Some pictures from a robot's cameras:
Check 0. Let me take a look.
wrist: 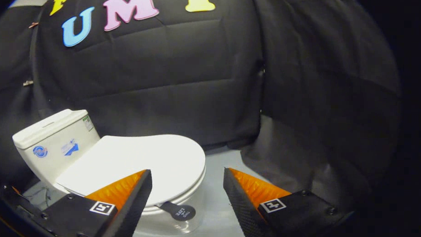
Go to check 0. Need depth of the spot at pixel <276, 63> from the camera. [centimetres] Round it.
69 centimeters
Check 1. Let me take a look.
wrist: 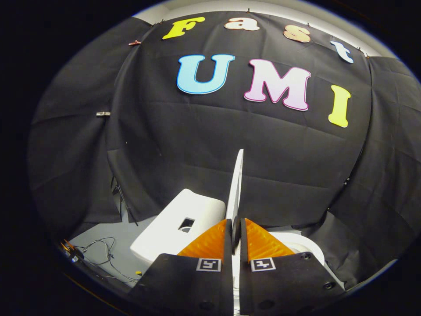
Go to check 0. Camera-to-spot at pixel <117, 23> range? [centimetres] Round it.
59 centimeters
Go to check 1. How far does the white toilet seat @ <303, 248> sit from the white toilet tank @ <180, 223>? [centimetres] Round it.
57 centimeters
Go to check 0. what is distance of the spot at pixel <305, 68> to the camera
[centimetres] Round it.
52 centimeters
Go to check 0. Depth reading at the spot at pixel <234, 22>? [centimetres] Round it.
68 centimeters
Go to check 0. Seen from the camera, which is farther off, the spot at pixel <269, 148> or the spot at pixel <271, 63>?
the spot at pixel <269, 148>
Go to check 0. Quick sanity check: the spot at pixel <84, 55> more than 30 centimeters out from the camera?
yes
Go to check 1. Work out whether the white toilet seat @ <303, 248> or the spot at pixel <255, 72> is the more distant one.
the spot at pixel <255, 72>
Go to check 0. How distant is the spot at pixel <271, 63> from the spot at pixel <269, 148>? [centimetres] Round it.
65 centimeters
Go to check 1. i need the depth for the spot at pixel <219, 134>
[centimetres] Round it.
81 centimeters
